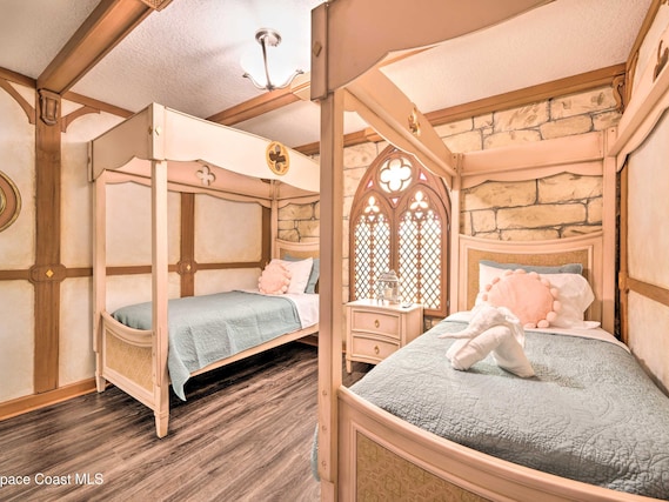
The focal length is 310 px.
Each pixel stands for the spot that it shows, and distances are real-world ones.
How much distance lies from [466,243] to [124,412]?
3.00 m

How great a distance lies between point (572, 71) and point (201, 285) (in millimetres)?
3861

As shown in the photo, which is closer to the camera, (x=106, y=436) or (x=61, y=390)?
(x=106, y=436)

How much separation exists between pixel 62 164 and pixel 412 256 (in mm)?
3184

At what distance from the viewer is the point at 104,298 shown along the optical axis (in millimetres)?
2547

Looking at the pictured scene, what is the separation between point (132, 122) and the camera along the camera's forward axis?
202cm

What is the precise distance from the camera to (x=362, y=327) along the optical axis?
2.82 metres

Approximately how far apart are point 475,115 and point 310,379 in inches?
110

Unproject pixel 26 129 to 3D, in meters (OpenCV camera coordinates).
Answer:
(-2.39, -0.94, 2.25)

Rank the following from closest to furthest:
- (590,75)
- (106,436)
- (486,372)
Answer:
1. (486,372)
2. (106,436)
3. (590,75)

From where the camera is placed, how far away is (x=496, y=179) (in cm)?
261

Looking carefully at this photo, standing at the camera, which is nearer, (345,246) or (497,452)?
(497,452)

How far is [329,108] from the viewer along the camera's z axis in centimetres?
108

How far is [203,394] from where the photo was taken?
247 cm

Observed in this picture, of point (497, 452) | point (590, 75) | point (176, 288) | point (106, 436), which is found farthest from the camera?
point (176, 288)

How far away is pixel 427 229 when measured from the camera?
9.77ft

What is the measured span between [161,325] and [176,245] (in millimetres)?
1518

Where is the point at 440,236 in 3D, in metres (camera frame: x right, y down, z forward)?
(0.98, -0.13, 2.90)

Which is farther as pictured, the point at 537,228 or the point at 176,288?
the point at 176,288

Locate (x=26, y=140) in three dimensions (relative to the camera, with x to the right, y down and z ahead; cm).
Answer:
(-239, -86, 225)

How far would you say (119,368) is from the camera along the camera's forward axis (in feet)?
7.58

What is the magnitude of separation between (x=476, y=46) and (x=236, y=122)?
217cm

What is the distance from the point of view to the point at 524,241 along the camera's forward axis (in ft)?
8.01
